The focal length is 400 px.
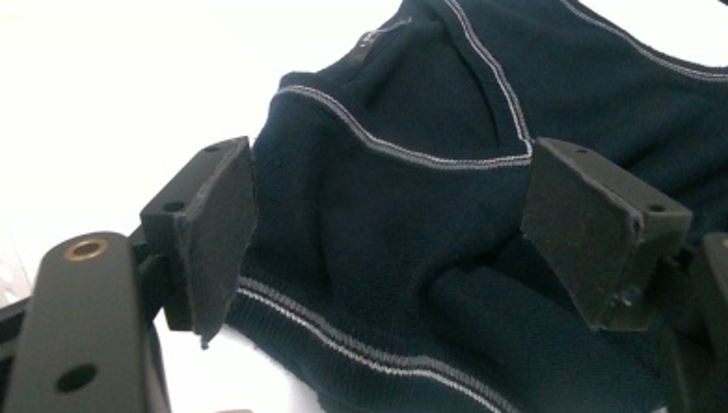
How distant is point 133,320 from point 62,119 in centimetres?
22.6

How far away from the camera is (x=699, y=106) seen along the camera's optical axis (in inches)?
11.05

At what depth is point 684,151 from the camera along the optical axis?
261 mm

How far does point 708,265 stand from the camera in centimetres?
6.5

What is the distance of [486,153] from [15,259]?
0.809 feet

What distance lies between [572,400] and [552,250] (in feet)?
0.32

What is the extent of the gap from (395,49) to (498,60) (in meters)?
0.07

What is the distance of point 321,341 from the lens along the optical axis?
0.17 metres

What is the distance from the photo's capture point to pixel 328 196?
0.713 ft

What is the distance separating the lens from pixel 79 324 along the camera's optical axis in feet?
0.18

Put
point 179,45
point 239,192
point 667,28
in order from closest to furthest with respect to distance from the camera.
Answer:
point 239,192 < point 179,45 < point 667,28

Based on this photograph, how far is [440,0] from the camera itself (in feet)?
0.99

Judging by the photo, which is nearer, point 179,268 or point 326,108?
point 179,268

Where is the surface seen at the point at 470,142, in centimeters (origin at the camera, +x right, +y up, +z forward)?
(6.6, 4.0, 24.9)

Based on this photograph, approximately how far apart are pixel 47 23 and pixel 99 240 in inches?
12.21

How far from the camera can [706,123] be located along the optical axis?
0.28 metres

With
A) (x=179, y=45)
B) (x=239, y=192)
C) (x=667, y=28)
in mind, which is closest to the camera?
(x=239, y=192)

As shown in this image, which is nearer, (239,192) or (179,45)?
(239,192)

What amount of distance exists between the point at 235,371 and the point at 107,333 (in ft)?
0.42

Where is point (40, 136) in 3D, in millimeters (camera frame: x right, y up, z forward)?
(-176, 38, 216)

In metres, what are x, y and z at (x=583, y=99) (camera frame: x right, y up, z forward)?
(0.152, 0.074, 0.277)

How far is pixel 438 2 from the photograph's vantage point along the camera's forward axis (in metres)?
0.30
